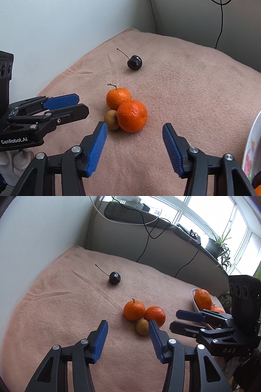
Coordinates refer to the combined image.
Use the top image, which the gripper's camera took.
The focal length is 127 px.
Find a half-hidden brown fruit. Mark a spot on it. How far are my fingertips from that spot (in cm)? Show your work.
Where the fingertips would meet: pixel (134, 128), depth ≈ 12.9 cm
Half-hidden brown fruit: pixel (111, 119), depth ≈ 16.1 cm
Forward = object depth - fingertip depth = 16.1 - 12.9 = 3.2 cm
Right of the fingertips ≈ -3.0 cm
Down from the fingertips ≈ -0.1 cm
Distance = √(forward² + right² + down²) = √(3.2² + (-3.0)² + (-0.1)²) = 4.4 cm
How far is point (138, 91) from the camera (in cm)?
20.5
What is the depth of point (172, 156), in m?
0.083
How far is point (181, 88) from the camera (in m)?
0.183
